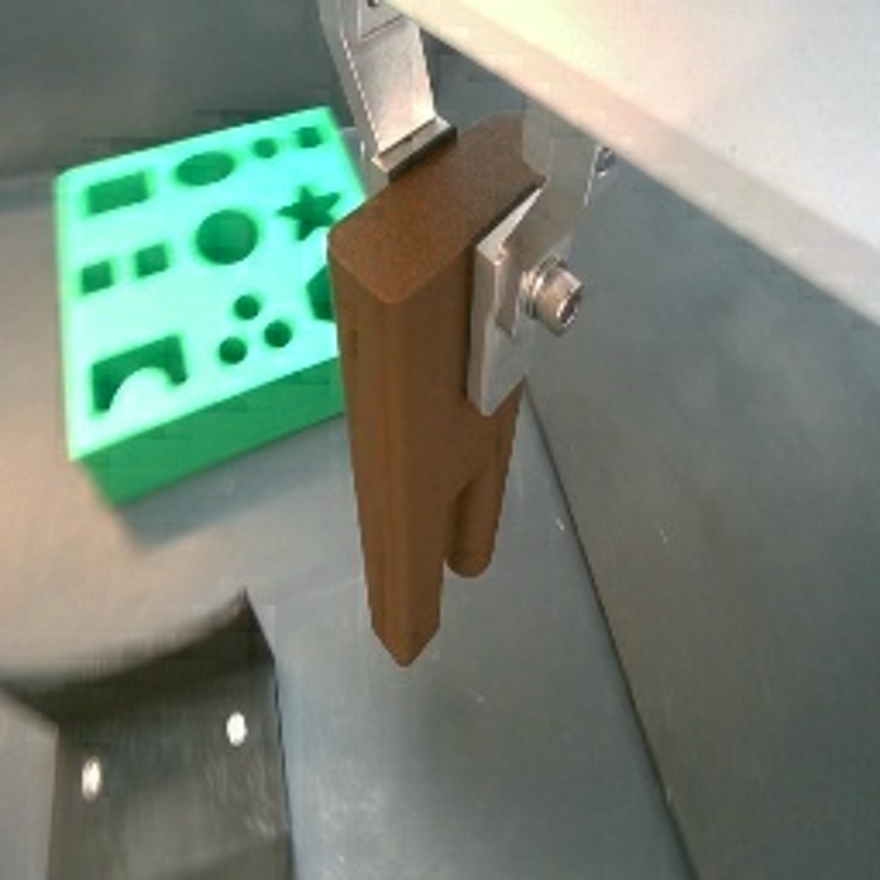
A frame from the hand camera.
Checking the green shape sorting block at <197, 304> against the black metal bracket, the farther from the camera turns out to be the green shape sorting block.
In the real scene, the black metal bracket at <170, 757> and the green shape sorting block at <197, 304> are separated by 0.226 m, point to point.
